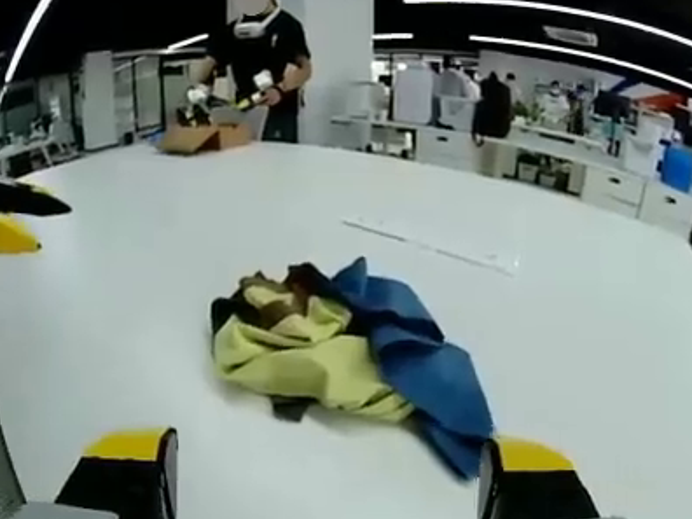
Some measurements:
Q1. Tell me the distance between the camera and the spot at pixel (x=413, y=406).
A1. around 254 mm

Q2. Is the spot at pixel (x=511, y=275) at a shallower depth than the spot at pixel (x=359, y=348)?
A2. nope

Q3. Measured from the camera, is the spot at pixel (x=521, y=144) farther than the spot at pixel (x=63, y=404)?
A3. yep

